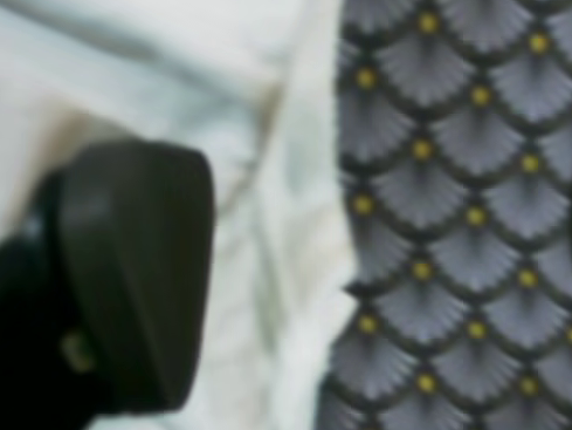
[request] Give the depth of the spot at pixel 537,418 relative to the camera. Use a full sentence.
[reply] From where the picture was taken, the spot at pixel 537,418 is about 22.3 centimetres away.
[request] Calculate the distance from the spot at pixel 312,405 to the spot at pixel 304,188. Use a full sentence.
[reply] A string stretched from the spot at pixel 312,405 to the spot at pixel 304,188 would measure 6.8 centimetres.
[request] From where this photo was taken, how far away is the spot at pixel 402,277? Use a full sentence.
[reply] In camera coordinates, the spot at pixel 402,277 has a depth of 21.3 centimetres.
[request] How far does the camera sit from the spot at pixel 466,196? Tell me briefly.
[reply] The spot at pixel 466,196 sits 21.1 centimetres from the camera.
[request] Can you tell how far the spot at pixel 312,405 is from the camera? Use a full sentence.
[reply] The z-distance from the camera to the spot at pixel 312,405 is 20.0 centimetres.
